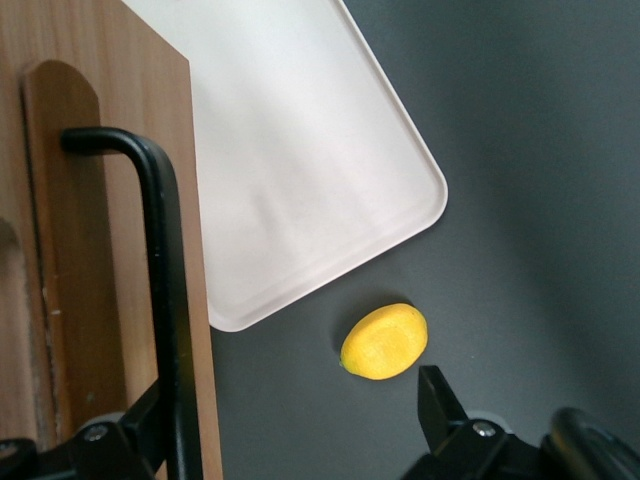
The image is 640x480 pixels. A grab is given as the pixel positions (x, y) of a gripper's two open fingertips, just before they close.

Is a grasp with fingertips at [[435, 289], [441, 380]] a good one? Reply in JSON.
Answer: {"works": false, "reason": "slips"}

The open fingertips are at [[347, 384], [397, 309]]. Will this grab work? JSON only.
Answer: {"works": false, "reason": "finger_hits_object"}

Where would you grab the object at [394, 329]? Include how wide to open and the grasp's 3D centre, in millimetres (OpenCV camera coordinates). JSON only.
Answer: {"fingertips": [[381, 290], [385, 381]], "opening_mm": 89, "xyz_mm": [56, 92, 367]}

